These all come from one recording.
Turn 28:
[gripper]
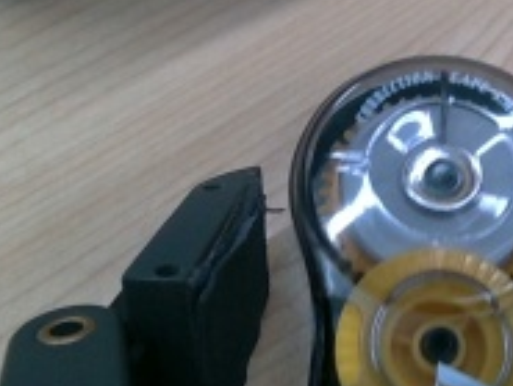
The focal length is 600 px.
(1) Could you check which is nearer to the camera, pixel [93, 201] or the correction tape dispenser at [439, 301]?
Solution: the correction tape dispenser at [439, 301]
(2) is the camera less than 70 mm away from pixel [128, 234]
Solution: No
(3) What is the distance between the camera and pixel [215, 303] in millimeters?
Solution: Its depth is about 72 mm.
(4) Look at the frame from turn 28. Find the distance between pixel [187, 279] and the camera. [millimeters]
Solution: It's 67 mm away.
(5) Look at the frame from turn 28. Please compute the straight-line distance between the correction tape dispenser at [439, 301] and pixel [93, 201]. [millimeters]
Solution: About 69 mm.
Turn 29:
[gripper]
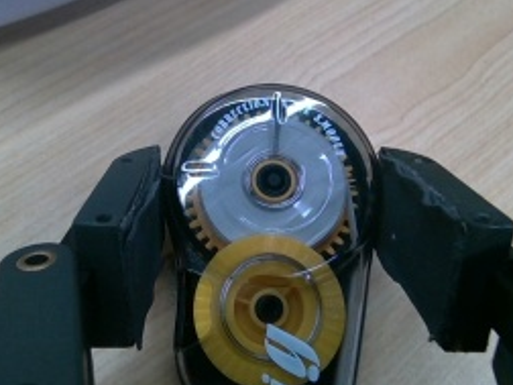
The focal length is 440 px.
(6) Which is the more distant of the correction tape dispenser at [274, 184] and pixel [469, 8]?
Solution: Probably pixel [469, 8].
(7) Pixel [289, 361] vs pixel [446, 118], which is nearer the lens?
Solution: Pretty sure it's pixel [289, 361].
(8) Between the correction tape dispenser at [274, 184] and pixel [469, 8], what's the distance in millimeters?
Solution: About 114 mm.
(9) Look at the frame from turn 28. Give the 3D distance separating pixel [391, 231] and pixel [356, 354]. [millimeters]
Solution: Around 20 mm.
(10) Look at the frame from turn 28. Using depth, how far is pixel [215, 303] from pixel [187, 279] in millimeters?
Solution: About 7 mm.
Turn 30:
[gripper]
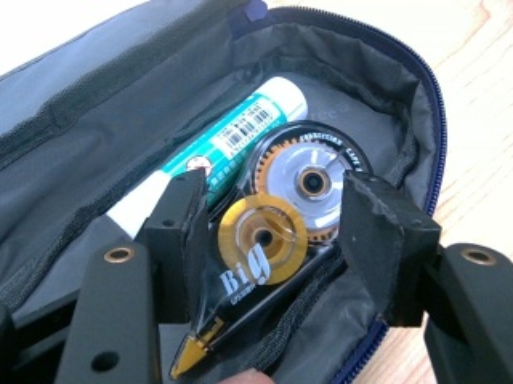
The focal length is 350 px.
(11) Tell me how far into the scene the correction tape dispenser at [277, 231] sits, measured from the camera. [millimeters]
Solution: It's about 109 mm away.
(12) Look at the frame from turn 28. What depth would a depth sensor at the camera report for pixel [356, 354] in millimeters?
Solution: The camera is 87 mm from pixel [356, 354].
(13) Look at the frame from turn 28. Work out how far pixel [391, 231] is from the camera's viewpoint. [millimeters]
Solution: 94 mm or so.
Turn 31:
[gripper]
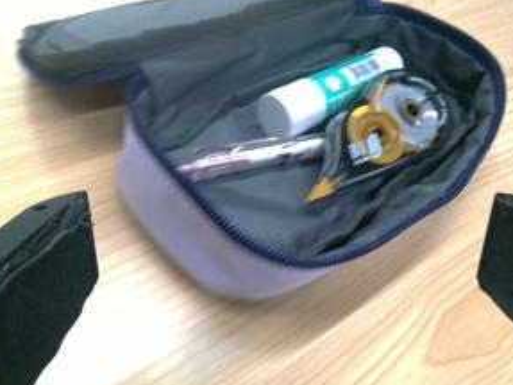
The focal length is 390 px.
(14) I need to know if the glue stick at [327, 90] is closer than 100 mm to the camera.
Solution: No
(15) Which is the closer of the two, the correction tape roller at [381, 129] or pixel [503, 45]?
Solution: The correction tape roller at [381, 129].
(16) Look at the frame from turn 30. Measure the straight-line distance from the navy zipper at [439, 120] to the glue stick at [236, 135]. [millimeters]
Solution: About 76 mm, straight-line.
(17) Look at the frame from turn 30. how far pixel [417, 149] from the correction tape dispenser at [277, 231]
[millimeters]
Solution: 74 mm
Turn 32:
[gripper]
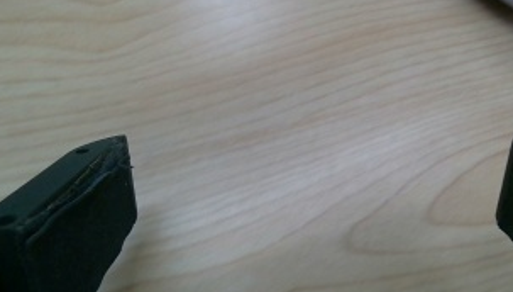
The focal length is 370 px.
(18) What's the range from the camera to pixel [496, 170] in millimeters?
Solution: It's roughly 121 mm from the lens.
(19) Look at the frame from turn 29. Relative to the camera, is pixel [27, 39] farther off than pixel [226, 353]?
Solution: Yes
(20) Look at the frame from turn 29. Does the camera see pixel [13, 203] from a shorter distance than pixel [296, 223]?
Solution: No
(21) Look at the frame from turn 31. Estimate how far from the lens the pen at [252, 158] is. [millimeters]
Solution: Maybe 188 mm.
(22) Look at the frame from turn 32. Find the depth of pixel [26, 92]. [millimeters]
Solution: Estimated at 126 mm.
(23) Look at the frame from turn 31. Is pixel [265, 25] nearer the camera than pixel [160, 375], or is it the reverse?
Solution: The closer one is pixel [160, 375].
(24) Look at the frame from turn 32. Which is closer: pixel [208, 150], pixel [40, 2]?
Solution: Pixel [208, 150] is nearer the lens.
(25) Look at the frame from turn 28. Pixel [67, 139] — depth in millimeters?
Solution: Maybe 130 mm.
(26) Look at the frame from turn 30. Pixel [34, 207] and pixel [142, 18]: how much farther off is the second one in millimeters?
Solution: Depth difference is 32 mm.
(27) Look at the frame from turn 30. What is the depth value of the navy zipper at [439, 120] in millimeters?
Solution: It's about 130 mm away.
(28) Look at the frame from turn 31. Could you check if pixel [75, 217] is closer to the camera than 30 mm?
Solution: No
